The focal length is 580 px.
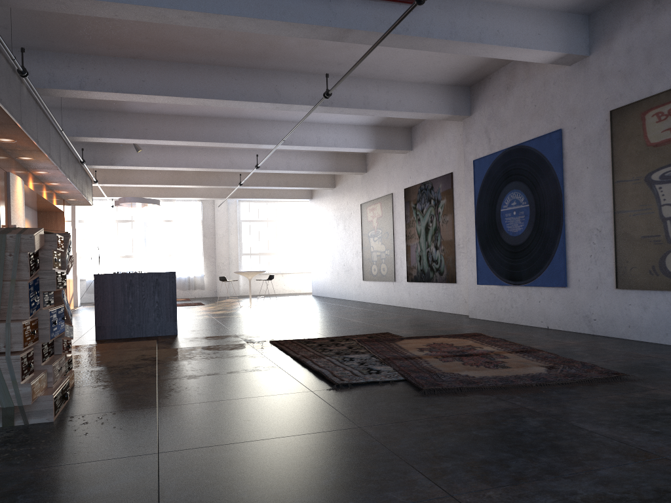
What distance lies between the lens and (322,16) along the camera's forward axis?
19.9 feet

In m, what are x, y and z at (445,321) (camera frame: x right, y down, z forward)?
(1.42, 0.95, 9.62)

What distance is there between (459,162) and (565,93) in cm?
328

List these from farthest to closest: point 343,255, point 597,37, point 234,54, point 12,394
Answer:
point 343,255 → point 234,54 → point 597,37 → point 12,394

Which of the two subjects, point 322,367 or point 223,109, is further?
point 223,109

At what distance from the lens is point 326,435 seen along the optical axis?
321 cm

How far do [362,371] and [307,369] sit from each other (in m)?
0.59

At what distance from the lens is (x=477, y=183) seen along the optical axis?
976 centimetres

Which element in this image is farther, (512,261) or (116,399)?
(512,261)

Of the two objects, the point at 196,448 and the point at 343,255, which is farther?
the point at 343,255

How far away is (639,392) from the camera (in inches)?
158

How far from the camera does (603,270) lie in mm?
7080

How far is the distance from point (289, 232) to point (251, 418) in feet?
66.6

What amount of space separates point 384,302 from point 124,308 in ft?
23.7

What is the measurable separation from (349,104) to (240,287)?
1481cm

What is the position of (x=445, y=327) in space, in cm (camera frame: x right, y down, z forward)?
(127, 94, 861)

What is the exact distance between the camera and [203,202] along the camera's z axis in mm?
22296

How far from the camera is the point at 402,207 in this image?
43.7 feet

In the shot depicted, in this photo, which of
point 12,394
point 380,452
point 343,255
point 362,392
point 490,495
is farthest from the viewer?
point 343,255

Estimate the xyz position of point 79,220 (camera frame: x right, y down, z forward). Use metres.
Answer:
(-10.13, -1.58, 20.94)

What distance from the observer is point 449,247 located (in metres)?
11.2

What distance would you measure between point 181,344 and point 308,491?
5.56 meters

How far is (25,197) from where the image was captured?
10777 millimetres
